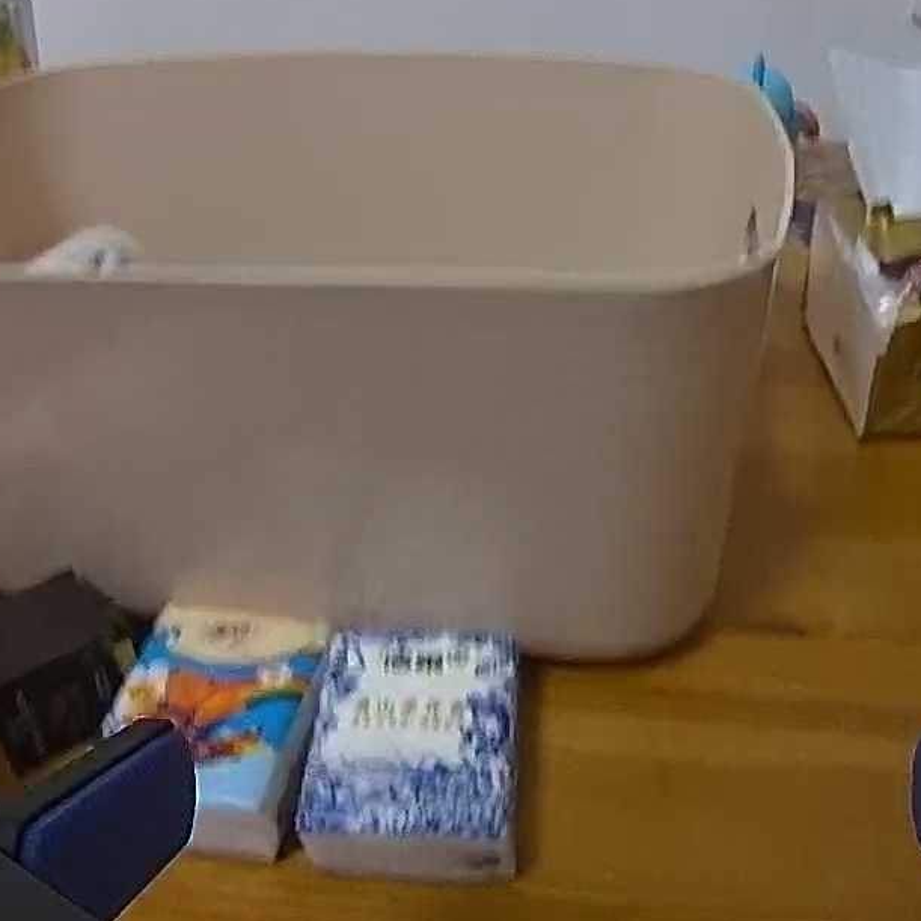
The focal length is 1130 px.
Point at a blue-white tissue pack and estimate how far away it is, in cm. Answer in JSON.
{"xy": [407, 775], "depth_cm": 24.4}
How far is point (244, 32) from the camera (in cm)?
70.5
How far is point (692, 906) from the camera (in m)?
0.242
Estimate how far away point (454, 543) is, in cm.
26.9
